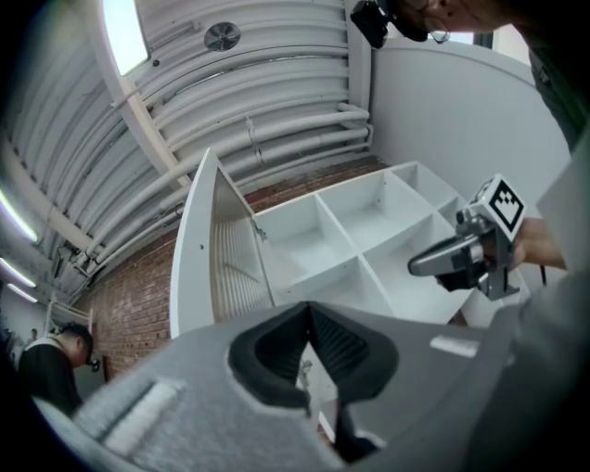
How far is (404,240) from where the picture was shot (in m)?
0.532

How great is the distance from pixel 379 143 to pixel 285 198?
112.9 cm

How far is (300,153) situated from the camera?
1079 mm

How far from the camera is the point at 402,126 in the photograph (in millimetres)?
795

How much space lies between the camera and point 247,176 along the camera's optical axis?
1084mm

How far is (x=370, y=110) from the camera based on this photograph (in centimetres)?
99.7

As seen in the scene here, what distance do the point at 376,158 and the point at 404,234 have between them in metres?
1.197

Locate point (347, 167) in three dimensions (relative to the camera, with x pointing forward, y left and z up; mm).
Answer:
(1174, -485, 642)

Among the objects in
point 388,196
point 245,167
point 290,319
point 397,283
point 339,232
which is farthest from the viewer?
point 245,167

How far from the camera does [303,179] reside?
3.819 ft

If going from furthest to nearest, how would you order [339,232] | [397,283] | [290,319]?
[397,283]
[339,232]
[290,319]

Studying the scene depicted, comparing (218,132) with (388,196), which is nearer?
(388,196)

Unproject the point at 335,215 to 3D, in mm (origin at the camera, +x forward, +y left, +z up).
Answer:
(752, -224, 114)

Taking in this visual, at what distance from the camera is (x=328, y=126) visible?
120.2 centimetres

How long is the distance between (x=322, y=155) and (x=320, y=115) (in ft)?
1.079

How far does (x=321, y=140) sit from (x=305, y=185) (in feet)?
1.276

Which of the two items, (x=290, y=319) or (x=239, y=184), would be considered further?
(x=239, y=184)

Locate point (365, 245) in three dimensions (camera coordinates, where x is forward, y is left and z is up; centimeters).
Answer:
(66.3, -35.6, -4.8)

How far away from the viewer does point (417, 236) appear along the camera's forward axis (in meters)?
0.535

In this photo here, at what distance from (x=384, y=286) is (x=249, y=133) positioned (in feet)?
3.896

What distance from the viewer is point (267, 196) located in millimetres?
1114

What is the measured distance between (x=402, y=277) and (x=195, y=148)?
1.790m

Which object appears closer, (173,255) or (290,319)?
(290,319)
